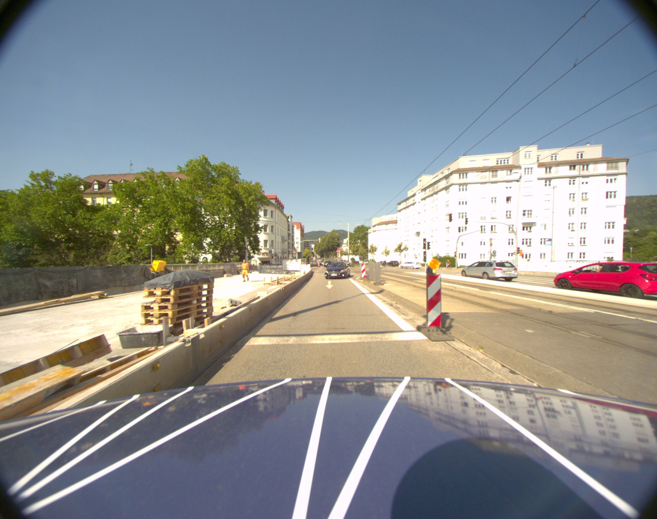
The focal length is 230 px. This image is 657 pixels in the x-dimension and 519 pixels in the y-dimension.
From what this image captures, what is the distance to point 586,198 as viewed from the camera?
43.4m

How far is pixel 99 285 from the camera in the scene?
441 inches

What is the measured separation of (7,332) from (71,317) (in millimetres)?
1488

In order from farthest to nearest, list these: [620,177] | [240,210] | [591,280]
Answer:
1. [620,177]
2. [240,210]
3. [591,280]

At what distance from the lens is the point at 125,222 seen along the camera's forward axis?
3015 centimetres

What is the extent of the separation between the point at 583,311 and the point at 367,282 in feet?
31.6

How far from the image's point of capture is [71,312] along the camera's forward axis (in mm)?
7974

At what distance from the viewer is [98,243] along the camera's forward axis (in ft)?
115

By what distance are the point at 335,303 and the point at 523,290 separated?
30.6 ft

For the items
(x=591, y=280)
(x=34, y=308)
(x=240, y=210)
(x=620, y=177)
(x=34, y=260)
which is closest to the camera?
(x=34, y=308)

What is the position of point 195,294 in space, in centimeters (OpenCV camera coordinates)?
(-338, 82, 582)

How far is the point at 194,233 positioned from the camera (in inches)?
1243

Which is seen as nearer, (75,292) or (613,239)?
(75,292)

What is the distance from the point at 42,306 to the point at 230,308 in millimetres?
6315

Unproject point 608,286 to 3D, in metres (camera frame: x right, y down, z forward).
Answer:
(11.56, 1.02, 9.55)

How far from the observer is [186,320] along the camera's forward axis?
5062mm

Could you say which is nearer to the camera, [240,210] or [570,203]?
[240,210]

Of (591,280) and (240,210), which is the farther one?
(240,210)

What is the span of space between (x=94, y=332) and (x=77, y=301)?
15.8ft

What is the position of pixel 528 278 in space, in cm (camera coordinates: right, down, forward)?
(1718, 143, 1991)

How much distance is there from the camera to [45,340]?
5.32m

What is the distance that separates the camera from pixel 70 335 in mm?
5682

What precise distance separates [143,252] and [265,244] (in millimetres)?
23532
